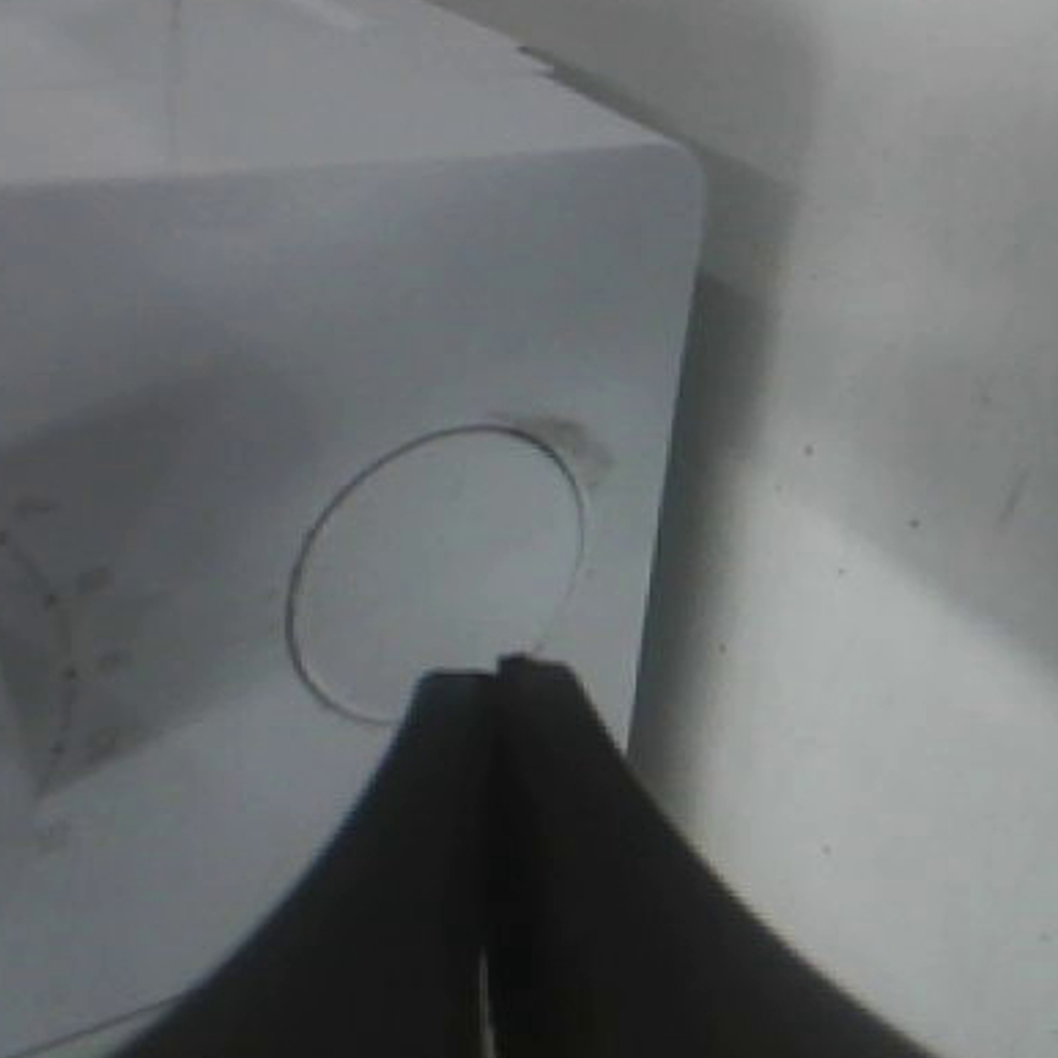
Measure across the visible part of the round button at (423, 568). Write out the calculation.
Real size ~ 3.6 cm
Endpoints: (285, 637), (584, 488)
Size in pixels = sqrt((584 - 285)**2 + (637 - 488)**2) = 334 px
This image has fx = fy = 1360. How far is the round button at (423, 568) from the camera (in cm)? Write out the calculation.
Depth = focal length * real size / size in pixels = 1360 * 3.6 / 334 = 14.7 cm
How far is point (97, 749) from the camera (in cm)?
13.5
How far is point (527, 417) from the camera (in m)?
0.145
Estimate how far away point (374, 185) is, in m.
0.128
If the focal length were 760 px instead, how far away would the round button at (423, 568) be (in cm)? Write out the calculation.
Depth = focal length * real size / size in pixels = 760 * 3.6 / 334 = 8.2 cm
